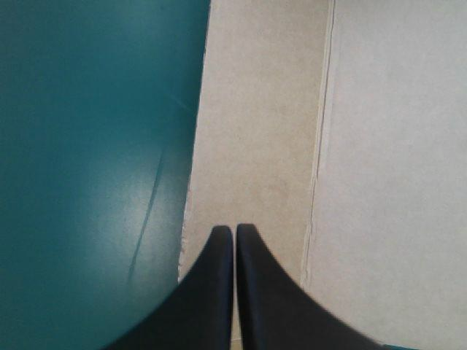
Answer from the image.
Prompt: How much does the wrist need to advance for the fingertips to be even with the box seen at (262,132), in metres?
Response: 0.151 metres along the approach axis.

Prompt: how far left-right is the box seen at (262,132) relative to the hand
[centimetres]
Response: It's 2.3 centimetres to the right.

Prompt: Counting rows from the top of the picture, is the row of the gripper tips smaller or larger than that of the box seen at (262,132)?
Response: The row number is larger for the gripper tips.

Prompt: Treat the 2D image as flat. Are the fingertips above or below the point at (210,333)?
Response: The fingertips appear above the point at (210,333) in the 2D image.

